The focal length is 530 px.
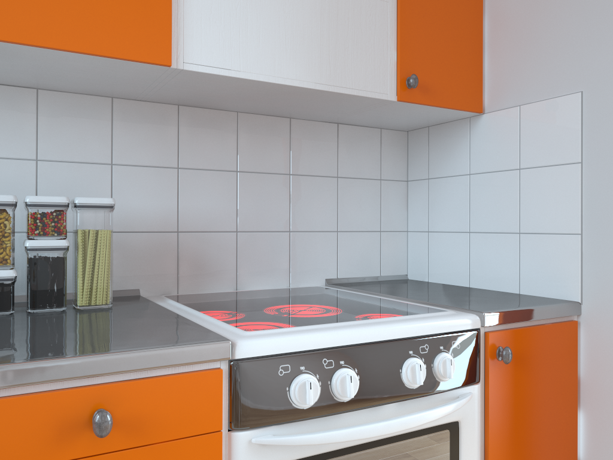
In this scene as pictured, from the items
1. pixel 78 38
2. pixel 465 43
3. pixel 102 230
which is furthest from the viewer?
pixel 465 43

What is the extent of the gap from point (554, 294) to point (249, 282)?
34.4 inches

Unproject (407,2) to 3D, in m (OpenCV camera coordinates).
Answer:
(0.33, -0.63, 1.51)

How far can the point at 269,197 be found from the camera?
5.56 feet

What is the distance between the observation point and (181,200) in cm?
155

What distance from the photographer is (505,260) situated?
159cm

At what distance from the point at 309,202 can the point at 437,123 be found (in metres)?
0.52

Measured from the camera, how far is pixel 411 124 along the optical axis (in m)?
1.85

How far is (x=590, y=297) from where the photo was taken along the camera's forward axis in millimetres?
1364

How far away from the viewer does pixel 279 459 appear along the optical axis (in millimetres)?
954

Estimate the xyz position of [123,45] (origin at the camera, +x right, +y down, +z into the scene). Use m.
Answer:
(-0.36, -0.38, 1.13)

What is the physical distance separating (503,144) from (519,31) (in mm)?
329

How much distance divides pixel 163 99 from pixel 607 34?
1.17 meters

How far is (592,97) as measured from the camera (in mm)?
1364

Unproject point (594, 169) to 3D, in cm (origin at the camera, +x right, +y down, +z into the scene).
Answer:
(78, -14, 136)

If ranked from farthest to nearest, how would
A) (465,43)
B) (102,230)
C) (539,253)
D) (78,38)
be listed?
(465,43) > (539,253) > (102,230) > (78,38)

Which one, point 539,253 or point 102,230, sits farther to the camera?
point 539,253

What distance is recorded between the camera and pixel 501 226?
160cm

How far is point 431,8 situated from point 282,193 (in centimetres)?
71

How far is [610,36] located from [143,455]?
55.5 inches

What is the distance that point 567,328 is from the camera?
136cm

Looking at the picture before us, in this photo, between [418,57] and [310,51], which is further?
[418,57]

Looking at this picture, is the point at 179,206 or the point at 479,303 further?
the point at 179,206
